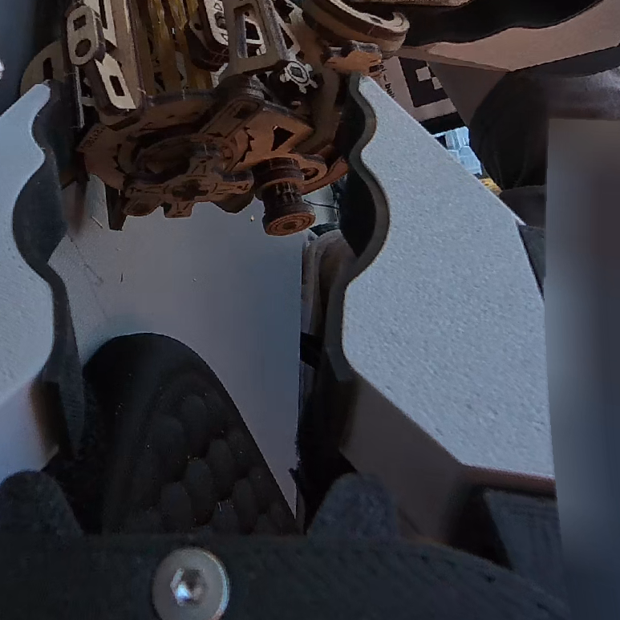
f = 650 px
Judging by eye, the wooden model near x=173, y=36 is 13.0 cm from the camera.
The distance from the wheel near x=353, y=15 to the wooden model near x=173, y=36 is 4.5 cm.
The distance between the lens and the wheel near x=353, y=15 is 14.6 cm.
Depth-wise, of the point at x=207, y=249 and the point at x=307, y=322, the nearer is the point at x=207, y=249.
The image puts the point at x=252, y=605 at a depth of 5.7 cm.
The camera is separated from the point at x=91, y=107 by 12.4 cm.
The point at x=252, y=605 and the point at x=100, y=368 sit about 11.7 cm from each other.
